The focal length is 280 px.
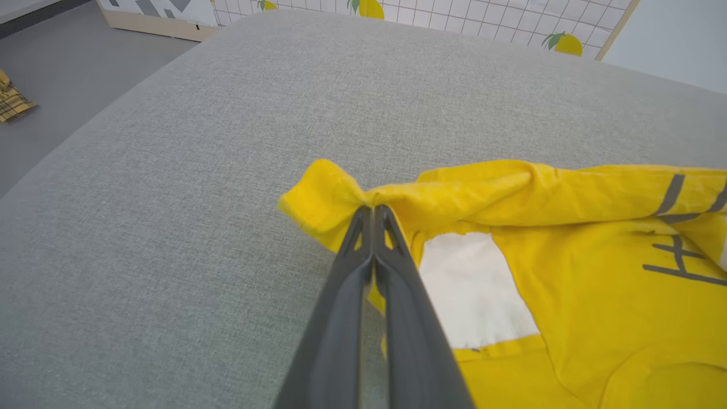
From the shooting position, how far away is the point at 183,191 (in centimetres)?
18.4

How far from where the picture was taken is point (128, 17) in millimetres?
1030

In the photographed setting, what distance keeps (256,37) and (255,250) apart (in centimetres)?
28.9

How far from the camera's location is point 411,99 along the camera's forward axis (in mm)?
247

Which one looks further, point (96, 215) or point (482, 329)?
point (96, 215)

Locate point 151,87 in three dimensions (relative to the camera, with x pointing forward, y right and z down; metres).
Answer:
(0.268, -0.208, -0.104)

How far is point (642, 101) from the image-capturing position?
0.912 feet

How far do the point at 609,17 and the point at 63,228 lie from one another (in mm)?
1096

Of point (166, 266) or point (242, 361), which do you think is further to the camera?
point (166, 266)

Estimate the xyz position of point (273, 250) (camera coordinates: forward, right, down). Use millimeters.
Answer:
(161, -52, 34)

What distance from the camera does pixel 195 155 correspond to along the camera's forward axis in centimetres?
20.2

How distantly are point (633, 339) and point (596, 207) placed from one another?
71mm

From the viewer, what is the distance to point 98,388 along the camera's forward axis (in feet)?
0.421

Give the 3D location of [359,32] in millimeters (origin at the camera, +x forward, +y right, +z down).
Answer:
(342, -4, -199)

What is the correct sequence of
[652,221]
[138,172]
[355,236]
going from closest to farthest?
[355,236], [652,221], [138,172]

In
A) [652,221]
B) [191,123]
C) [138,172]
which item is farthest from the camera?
[191,123]

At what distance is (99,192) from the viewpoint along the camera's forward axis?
0.184m

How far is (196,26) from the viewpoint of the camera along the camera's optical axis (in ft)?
3.267

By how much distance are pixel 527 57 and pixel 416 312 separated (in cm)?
37.4

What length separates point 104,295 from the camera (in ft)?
0.487

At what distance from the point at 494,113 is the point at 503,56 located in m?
0.134

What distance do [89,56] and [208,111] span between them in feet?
4.003
